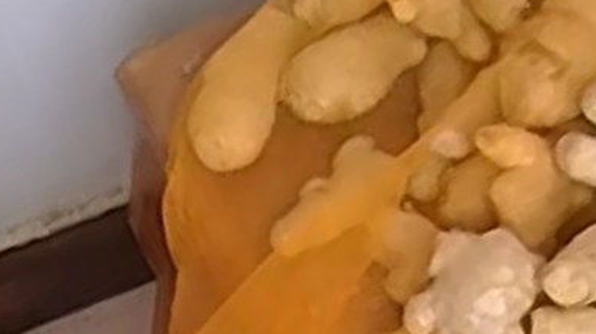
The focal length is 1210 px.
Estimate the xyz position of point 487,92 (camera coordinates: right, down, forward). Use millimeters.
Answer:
(75, -30, 499)

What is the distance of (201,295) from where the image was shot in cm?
52.4

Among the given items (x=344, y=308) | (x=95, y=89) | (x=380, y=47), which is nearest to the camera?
(x=344, y=308)

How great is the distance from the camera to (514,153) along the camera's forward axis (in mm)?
485

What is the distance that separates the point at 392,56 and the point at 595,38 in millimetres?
87

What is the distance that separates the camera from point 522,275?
17.69 inches

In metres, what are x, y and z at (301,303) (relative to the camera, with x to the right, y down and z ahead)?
(0.001, 0.054, 0.477)

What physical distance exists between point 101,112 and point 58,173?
0.188 ft

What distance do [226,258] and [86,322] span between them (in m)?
0.48

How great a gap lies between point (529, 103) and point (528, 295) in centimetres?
8.3

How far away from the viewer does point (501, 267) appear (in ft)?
1.48

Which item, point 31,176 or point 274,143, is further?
point 31,176

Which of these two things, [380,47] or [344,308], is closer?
[344,308]

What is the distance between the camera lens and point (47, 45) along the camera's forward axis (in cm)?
72.4

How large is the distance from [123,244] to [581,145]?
50.4cm

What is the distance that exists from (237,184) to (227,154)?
0.047ft

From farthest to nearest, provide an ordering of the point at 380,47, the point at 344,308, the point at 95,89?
1. the point at 95,89
2. the point at 380,47
3. the point at 344,308

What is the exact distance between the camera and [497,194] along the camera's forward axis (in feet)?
1.59

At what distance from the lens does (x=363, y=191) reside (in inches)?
20.15

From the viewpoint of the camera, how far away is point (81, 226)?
0.86 meters

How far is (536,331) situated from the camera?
44.9cm

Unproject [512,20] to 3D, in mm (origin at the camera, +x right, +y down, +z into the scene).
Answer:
(90, -62, 530)
